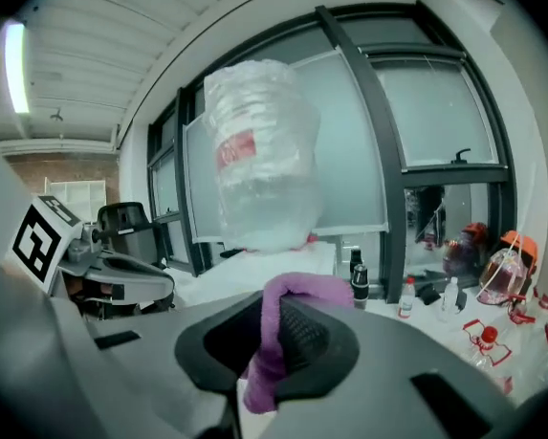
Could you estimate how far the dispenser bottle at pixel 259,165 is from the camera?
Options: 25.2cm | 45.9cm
25.2cm
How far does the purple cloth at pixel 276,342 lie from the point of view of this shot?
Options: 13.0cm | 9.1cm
9.1cm
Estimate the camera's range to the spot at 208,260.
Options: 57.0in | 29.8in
57.0in
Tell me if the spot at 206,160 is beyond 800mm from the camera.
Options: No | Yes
Yes
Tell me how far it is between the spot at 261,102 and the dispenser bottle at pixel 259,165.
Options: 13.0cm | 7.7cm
13.0cm
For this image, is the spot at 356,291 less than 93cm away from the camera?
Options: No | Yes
Yes
